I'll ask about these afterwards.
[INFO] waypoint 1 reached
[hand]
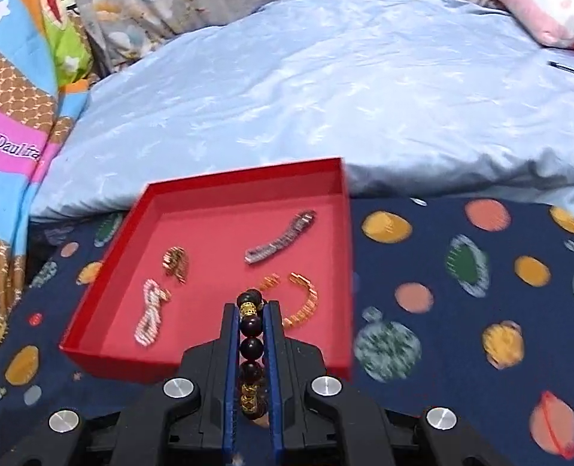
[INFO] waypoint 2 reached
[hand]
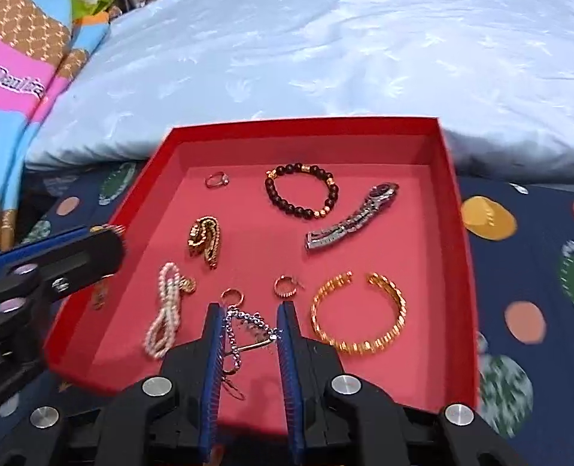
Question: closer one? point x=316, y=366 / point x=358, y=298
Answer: Point x=316, y=366

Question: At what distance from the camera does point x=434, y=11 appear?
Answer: 50.0 cm

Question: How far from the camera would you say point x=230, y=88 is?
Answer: 38.9 cm

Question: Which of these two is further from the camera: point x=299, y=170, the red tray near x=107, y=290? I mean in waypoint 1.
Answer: Point x=299, y=170

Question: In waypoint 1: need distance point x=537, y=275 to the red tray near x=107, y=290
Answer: 42.0 cm

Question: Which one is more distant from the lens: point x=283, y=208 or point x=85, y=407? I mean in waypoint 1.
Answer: Point x=283, y=208

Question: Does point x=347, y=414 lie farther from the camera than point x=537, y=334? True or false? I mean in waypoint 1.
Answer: False

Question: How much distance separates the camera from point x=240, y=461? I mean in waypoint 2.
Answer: 17.6 cm

